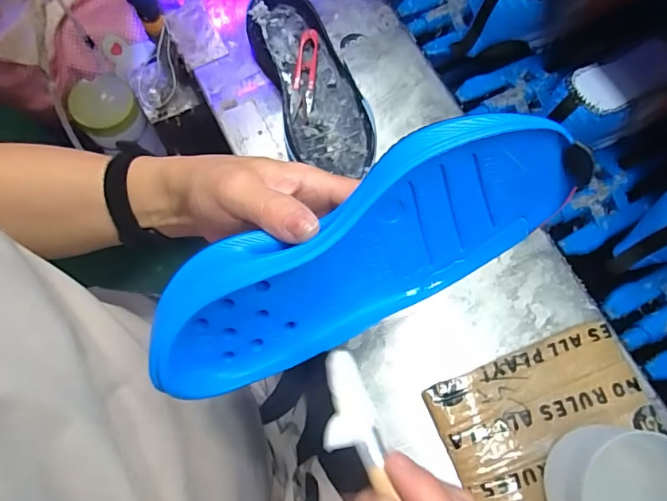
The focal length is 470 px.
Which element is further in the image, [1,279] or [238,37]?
[238,37]

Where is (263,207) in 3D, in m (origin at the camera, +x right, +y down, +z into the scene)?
(-0.038, -0.023, 0.256)

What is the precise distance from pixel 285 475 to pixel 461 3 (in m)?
0.594

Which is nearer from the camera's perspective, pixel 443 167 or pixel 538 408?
pixel 443 167

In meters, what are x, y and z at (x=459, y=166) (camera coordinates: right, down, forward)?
(0.068, -0.045, 0.251)

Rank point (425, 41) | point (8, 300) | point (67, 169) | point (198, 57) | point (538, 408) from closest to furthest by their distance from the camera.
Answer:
point (8, 300) < point (67, 169) < point (538, 408) < point (198, 57) < point (425, 41)

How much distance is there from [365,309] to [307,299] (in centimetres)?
3.7

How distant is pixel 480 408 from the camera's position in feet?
1.312

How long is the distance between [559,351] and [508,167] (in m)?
0.235

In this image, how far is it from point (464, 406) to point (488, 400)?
0.022 metres

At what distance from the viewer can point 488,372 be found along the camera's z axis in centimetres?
40.8

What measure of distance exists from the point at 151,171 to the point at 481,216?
226 millimetres

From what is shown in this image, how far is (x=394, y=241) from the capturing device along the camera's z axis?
0.270m

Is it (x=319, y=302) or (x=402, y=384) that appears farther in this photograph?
(x=402, y=384)

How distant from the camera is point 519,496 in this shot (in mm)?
381

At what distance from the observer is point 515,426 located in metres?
0.396

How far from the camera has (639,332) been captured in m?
0.458

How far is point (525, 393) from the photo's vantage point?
40.3 centimetres

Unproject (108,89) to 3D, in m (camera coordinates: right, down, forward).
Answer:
(-0.276, -0.197, 0.574)

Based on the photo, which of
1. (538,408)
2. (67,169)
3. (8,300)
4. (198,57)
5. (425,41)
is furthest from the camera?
(425,41)

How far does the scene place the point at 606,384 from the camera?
40.7cm

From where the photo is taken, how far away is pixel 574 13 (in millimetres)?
540

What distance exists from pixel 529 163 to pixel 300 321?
0.509 feet
